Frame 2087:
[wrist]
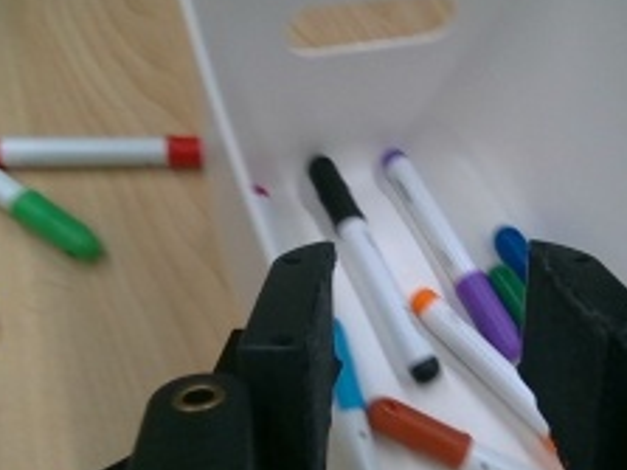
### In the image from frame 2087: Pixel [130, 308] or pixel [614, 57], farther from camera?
pixel [130, 308]

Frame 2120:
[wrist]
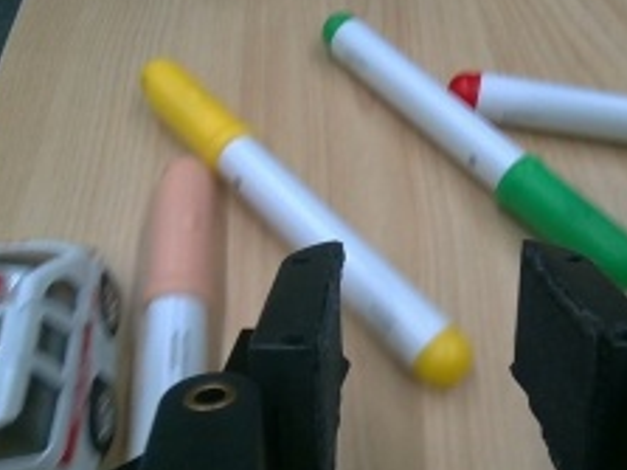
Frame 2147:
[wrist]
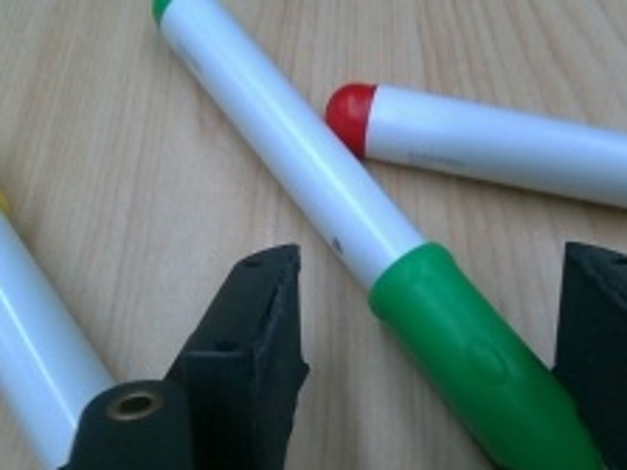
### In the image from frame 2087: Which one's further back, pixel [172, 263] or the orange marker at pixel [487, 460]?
pixel [172, 263]

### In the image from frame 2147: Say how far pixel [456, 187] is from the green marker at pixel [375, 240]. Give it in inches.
1.2

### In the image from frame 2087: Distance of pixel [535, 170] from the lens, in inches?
12.4

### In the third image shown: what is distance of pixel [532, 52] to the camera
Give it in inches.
5.7

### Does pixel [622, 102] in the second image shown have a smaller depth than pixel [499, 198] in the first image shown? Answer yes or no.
Yes.

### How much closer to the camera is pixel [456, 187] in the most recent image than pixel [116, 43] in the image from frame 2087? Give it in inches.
10.5

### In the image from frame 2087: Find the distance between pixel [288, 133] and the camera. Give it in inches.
12.5

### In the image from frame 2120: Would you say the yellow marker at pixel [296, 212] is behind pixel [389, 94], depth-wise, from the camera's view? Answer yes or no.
No.

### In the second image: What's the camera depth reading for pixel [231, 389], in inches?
2.8

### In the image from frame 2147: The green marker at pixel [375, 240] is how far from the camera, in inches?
4.2

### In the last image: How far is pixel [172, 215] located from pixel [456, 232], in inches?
2.3

